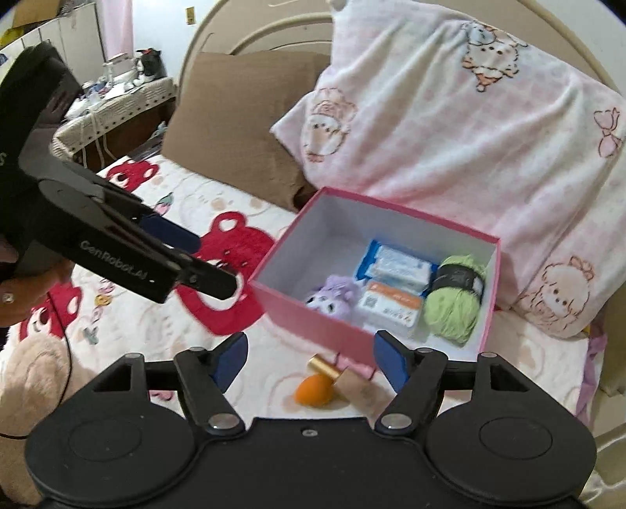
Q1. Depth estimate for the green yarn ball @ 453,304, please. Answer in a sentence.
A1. From where the picture was taken, the green yarn ball @ 453,304 is about 34.3 cm away.

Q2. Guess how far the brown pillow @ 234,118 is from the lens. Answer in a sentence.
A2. The z-distance from the camera to the brown pillow @ 234,118 is 59.1 cm.

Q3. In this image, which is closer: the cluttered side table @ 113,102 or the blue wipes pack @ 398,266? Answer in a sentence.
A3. Of the cluttered side table @ 113,102 and the blue wipes pack @ 398,266, the one in front from the camera's view is the blue wipes pack.

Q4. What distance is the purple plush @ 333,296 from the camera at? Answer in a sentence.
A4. The purple plush @ 333,296 appears at a camera distance of 41.1 cm.

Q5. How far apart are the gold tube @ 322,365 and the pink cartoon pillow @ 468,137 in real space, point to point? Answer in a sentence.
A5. The actual distance between the gold tube @ 322,365 and the pink cartoon pillow @ 468,137 is close to 37.5 cm.

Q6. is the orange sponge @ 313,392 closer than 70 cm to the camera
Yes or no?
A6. Yes.

